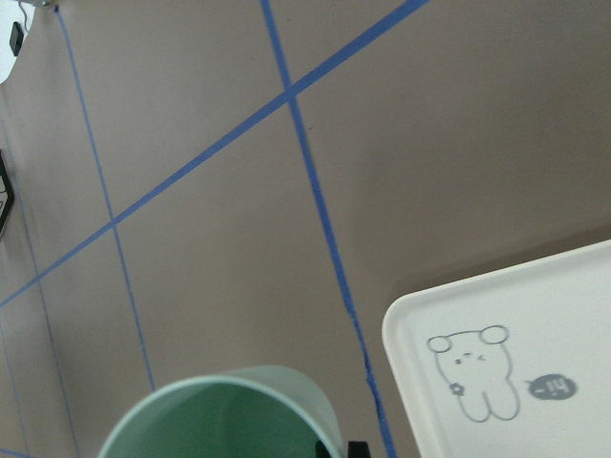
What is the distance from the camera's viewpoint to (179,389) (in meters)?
0.193

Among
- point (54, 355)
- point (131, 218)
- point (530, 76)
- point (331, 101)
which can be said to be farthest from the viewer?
point (54, 355)

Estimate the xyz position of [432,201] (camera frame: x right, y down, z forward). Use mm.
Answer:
(91, -18, 316)

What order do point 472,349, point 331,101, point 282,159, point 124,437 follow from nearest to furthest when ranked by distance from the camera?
point 124,437 → point 472,349 → point 331,101 → point 282,159

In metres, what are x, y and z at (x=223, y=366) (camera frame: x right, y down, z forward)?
(-0.094, 0.161, 0.507)

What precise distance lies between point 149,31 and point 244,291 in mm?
332

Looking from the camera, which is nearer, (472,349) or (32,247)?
(472,349)

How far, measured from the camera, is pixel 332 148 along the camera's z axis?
36.9 centimetres

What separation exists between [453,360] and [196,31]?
0.406 meters

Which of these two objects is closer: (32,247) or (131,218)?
(131,218)

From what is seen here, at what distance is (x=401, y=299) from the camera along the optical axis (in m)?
0.330

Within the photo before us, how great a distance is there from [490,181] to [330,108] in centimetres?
14.4

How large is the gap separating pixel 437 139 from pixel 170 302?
15.95 inches

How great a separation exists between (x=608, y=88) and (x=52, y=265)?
90.1 centimetres

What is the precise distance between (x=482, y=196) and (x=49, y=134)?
745 mm

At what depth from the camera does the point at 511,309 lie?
285mm

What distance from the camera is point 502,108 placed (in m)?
0.277

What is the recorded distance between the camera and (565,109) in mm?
255

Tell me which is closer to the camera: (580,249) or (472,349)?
(580,249)

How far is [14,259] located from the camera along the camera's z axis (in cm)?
99.0

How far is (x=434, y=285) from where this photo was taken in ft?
1.060

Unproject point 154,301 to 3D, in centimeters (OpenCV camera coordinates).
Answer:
(-20.5, 10.1, 59.6)

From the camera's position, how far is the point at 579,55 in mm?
247
